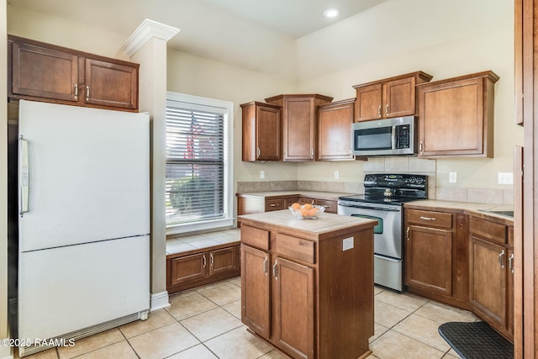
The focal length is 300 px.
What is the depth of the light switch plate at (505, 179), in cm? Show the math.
Opposite edges: (497, 178), (513, 178)
Real size ≈ 16.0 cm
Apparent size = 513 − 497 = 16 px
Depth = focal length × real size / apparent size = 300 × 16.0 / 16 = 300.0 cm
